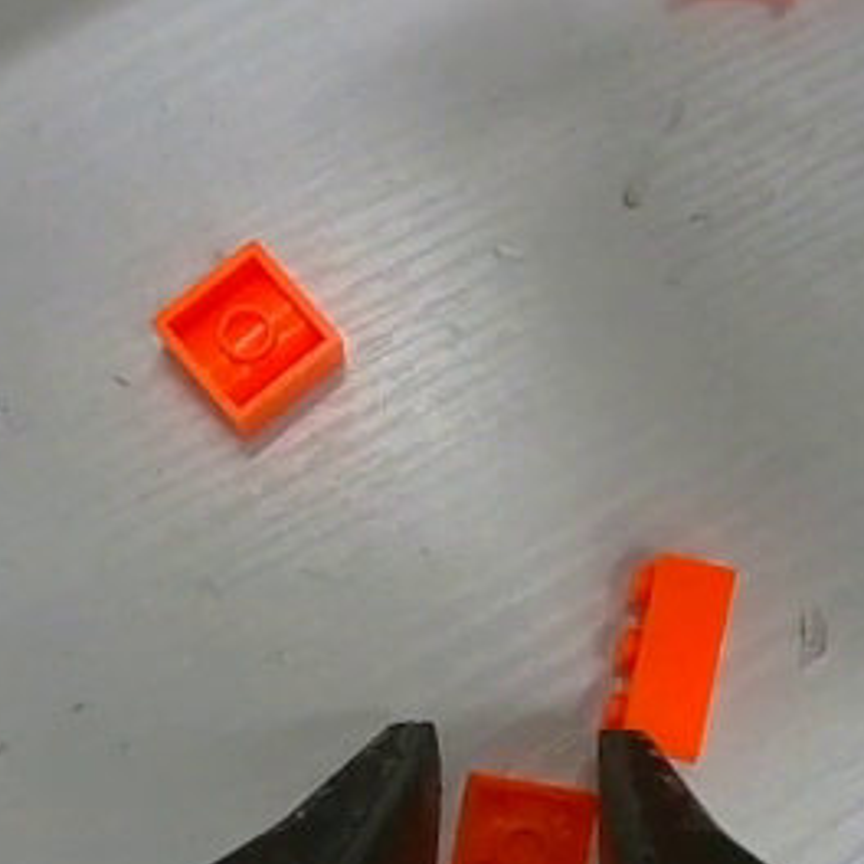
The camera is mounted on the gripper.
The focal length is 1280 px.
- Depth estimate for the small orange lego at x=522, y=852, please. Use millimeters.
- About 153 millimeters from the camera.
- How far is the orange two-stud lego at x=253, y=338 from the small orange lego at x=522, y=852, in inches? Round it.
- Close to 3 inches.
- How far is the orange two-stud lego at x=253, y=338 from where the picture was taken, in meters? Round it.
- 0.15 meters or so.
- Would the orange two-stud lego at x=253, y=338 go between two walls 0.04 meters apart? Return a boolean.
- True
